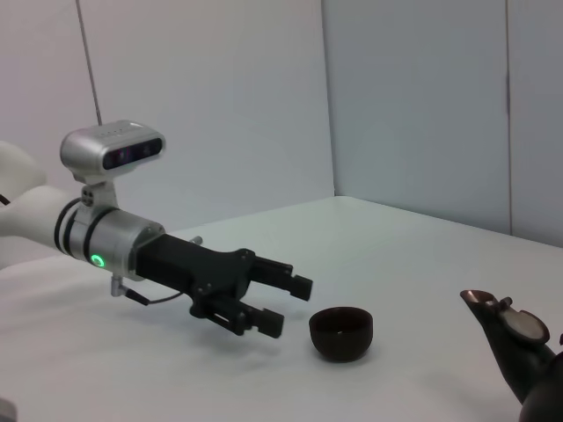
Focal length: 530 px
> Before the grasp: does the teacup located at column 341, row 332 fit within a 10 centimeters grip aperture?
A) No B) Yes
B)
